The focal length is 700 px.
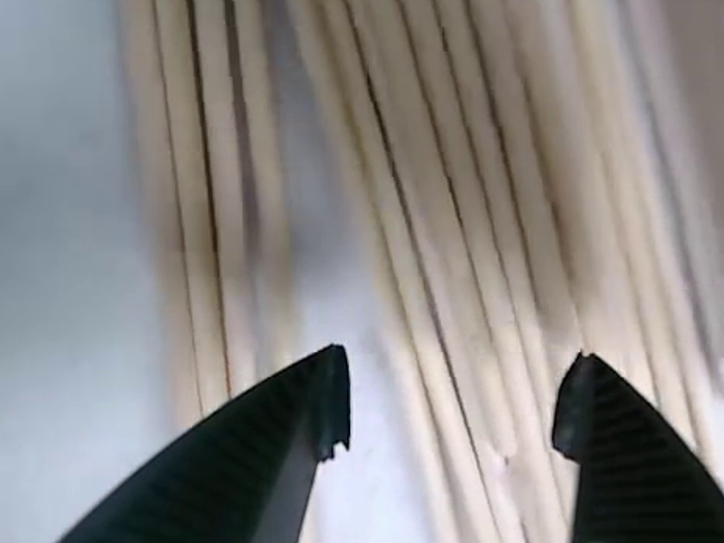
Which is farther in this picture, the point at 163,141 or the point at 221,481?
the point at 163,141

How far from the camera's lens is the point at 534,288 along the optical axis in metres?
0.15

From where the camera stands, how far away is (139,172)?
137 mm

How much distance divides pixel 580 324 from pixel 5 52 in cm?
12.5

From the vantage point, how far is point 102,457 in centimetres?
14.7

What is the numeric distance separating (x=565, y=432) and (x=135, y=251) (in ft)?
0.28

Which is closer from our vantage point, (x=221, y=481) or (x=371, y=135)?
(x=221, y=481)

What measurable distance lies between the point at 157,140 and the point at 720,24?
0.11 m

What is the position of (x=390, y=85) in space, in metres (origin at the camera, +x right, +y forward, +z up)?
(0.005, 0.134, 0.036)

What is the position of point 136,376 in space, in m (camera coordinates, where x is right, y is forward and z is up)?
(-0.045, 0.144, -0.021)

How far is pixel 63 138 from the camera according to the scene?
135 mm

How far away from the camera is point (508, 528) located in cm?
15.7

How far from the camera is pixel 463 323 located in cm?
14.7

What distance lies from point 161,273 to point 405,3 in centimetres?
7.0

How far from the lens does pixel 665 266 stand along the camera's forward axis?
0.15m

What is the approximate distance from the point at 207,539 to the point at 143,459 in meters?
0.07

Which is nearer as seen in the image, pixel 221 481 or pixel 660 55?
pixel 221 481

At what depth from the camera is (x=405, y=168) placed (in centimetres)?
13.9

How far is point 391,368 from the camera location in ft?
0.49

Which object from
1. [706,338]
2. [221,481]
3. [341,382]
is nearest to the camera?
[221,481]

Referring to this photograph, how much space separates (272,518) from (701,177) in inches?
4.36

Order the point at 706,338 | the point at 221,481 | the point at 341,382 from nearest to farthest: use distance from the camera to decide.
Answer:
the point at 221,481, the point at 341,382, the point at 706,338

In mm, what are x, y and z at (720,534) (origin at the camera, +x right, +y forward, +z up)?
(42, 83, -31)
